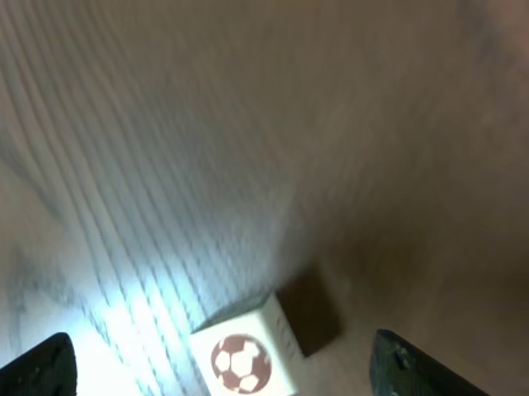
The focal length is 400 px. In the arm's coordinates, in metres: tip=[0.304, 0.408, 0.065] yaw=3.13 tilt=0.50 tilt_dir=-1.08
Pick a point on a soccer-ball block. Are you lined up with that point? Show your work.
Soccer-ball block: at (245, 348)
Spot straight below the gripper: (245, 325)
Gap right in the picture ≈ 0.000 m
Gap up in the picture ≈ -0.007 m
Picture right, in the arm's axes = (cos(yaw), sin(yaw)) = (cos(3.13), sin(3.13)) = (-1.000, 0.012)
Picture up, in the arm's axes = (-sin(yaw), cos(yaw)) = (-0.012, -1.000)
Move = gap right × picture right + gap up × picture up = 0.000 × (-1.000, 0.012) + (-0.007) × (-0.012, -1.000) = (0.000, 0.007) m
Goal = tip + move = (0.304, 0.408) + (0.000, 0.007) = (0.304, 0.415) m
Length of the move = √(0.000² + 0.007²) = 0.007 m
Lined up (within 0.02 m)? 0.007 < 0.02, so yes
